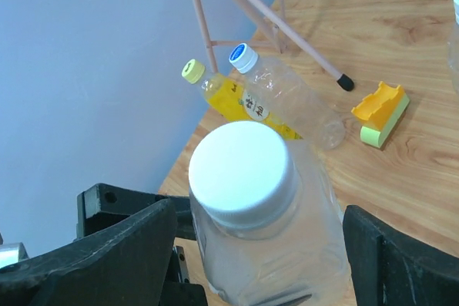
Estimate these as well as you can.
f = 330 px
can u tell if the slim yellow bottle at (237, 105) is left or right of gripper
left
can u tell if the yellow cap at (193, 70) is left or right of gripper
left
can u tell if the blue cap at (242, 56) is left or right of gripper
left
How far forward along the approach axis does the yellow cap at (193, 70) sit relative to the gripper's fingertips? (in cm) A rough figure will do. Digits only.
30
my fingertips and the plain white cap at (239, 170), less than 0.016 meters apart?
no
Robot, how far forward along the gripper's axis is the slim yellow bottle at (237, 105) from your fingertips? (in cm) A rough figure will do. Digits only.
29
